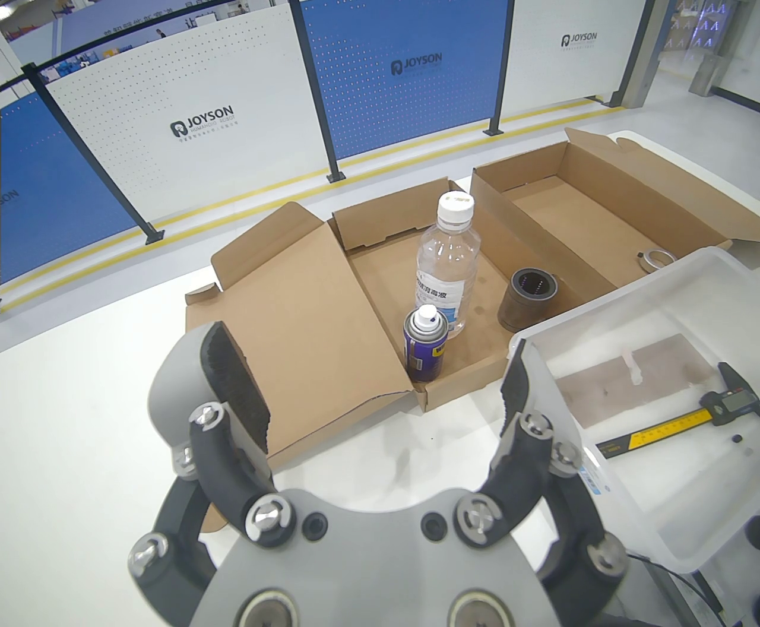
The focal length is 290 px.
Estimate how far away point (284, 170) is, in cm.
213.7
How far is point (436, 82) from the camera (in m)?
2.020
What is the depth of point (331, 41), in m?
1.656
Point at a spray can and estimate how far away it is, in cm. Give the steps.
Pixel: (426, 327)
Edge pixels: (405, 343), (444, 343)
Apparent size = 444 - 405 = 39 px
Actual size: about 3.8 cm
Distance from the camera = focal length * actual size / apparent size = 290 * 3.8 / 39 = 28.3 cm
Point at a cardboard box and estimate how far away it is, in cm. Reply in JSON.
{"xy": [589, 201], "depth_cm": 49.9}
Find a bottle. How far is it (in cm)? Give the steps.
Pixel: (449, 247)
Edge pixels: (417, 259), (476, 268)
Apparent size = sqrt((476 - 417)^2 + (268 - 259)^2) = 60 px
Actual size: about 5.8 cm
Distance from the camera = focal length * actual size / apparent size = 290 * 5.8 / 60 = 28.0 cm
